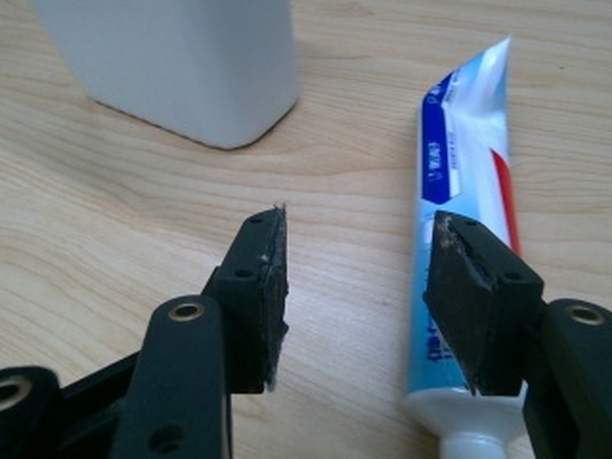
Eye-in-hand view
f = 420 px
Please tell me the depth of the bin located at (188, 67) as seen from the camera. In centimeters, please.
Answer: 19.0 cm
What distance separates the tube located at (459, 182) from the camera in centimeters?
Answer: 14.8 cm
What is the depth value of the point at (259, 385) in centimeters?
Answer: 7.9 cm
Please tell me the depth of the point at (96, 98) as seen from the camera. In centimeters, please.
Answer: 26.4 cm
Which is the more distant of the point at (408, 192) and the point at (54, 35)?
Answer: The point at (54, 35)
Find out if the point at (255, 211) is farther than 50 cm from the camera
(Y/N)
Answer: N
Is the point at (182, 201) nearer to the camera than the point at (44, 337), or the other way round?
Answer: The point at (44, 337)
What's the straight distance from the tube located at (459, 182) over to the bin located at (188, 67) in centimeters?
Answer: 12.9 cm
